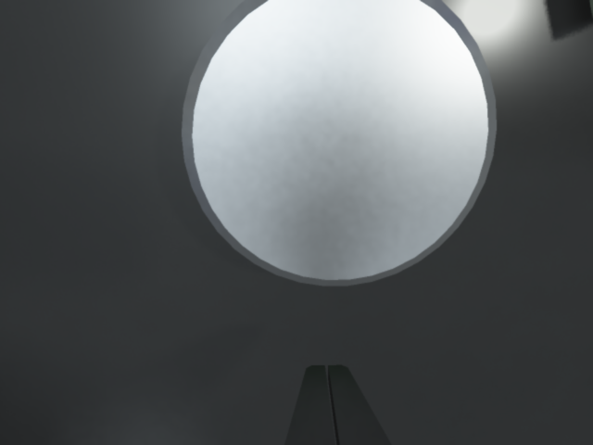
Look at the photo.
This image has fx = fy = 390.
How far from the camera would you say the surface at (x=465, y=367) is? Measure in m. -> Depth: 0.163 m.
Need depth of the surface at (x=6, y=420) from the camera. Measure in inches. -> 6.9 in, roughly.
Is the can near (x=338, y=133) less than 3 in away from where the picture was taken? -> No.
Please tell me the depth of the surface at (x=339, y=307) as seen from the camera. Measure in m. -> Around 0.156 m.
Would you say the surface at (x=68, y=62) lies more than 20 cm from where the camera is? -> No.
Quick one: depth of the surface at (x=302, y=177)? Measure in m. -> Maybe 0.105 m.
